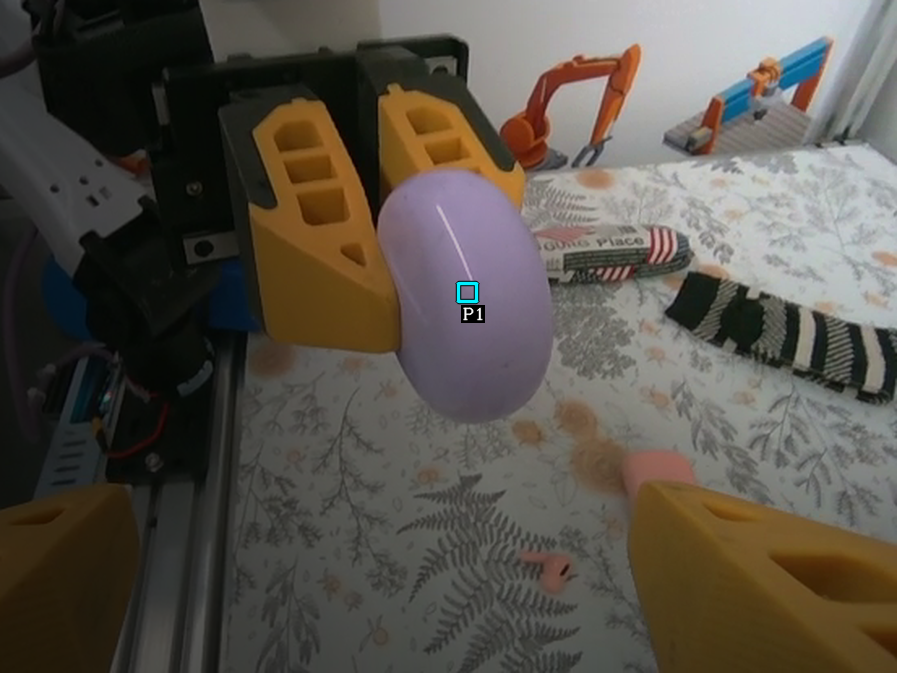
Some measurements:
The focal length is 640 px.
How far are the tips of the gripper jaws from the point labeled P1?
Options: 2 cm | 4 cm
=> 4 cm
